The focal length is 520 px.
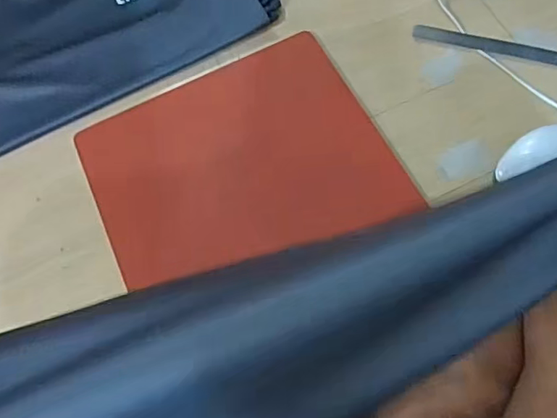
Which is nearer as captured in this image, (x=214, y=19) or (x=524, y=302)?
(x=524, y=302)

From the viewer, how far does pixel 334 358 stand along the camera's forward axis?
268 mm

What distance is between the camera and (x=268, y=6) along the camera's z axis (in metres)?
0.813

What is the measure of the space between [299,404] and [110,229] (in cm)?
50.9

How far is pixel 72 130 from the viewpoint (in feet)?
2.594

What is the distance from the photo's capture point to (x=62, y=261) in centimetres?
72.7

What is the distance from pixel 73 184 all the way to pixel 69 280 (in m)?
0.130

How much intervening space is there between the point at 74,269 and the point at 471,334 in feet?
1.890

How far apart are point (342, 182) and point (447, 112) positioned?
19.3cm

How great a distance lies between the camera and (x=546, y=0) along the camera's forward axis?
0.767m

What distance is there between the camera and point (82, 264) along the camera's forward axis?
2.391 feet

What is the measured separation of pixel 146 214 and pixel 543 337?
0.480m

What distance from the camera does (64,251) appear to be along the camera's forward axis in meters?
0.729

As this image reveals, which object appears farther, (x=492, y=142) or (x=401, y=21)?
(x=401, y=21)

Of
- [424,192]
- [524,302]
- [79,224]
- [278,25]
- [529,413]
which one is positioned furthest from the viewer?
[278,25]

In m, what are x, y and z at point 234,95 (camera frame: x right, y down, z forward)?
(-0.058, -0.158, 0.718)

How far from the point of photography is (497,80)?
72.3 cm

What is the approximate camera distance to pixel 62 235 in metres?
0.733

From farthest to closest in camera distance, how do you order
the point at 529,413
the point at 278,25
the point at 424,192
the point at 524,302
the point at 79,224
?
the point at 278,25 > the point at 79,224 > the point at 424,192 > the point at 529,413 > the point at 524,302

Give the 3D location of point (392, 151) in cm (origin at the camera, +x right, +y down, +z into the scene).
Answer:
(15.6, -8.0, 69.2)

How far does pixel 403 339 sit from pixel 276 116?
480 mm

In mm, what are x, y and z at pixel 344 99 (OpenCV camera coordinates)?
(94, -156, 719)

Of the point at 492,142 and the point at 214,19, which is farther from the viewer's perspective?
the point at 214,19
